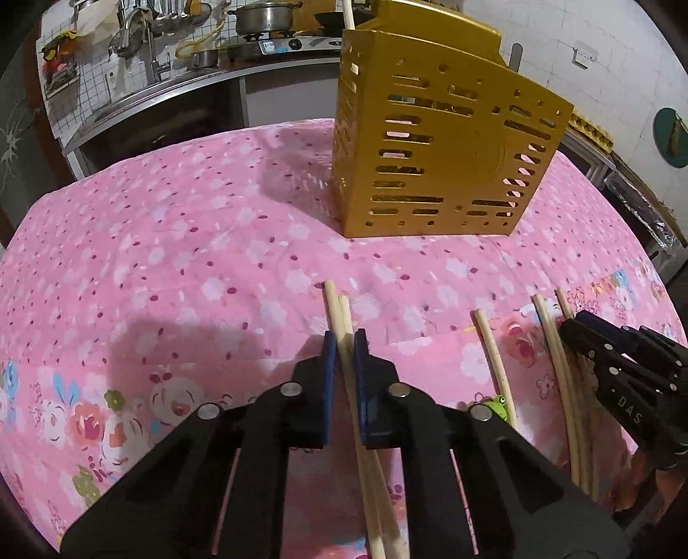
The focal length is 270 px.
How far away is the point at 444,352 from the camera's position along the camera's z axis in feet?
0.430

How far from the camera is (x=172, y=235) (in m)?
0.162

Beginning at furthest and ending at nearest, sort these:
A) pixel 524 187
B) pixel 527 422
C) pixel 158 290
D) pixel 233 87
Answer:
pixel 233 87, pixel 524 187, pixel 158 290, pixel 527 422

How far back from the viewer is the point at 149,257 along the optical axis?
0.490ft

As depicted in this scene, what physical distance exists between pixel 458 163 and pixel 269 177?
149 millimetres

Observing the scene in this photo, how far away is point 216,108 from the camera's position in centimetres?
72.6

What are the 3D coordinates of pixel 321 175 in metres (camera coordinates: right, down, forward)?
(-0.018, -0.083, 0.214)

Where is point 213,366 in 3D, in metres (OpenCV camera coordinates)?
(-0.065, 0.046, 0.115)

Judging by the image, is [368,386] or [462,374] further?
[462,374]

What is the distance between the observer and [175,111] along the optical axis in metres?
0.614

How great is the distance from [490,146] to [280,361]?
0.168 metres

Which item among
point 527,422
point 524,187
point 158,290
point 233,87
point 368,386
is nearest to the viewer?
point 368,386

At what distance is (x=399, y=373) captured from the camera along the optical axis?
12.3 centimetres

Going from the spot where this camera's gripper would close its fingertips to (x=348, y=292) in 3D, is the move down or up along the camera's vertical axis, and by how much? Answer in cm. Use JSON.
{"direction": "up", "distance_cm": 2.5}

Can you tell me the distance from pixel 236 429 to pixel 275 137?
27.3cm

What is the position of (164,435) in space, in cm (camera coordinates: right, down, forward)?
(-8.6, 7.8, 8.9)

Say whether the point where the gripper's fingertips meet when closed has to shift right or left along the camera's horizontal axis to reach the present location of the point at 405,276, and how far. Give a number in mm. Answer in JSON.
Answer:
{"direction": "right", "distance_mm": 38}

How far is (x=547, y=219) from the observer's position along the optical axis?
0.714 ft

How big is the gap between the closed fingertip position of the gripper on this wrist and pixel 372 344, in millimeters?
15

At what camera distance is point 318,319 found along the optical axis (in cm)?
13.7

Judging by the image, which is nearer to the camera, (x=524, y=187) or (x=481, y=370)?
(x=481, y=370)

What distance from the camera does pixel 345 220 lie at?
6.59 inches

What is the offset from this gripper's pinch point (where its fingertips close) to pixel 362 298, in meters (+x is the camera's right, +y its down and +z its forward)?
(0.011, -0.021, 0.017)

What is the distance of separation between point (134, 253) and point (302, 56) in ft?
3.279

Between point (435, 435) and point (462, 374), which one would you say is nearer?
point (435, 435)

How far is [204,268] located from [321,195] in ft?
0.334

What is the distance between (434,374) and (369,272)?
0.230ft
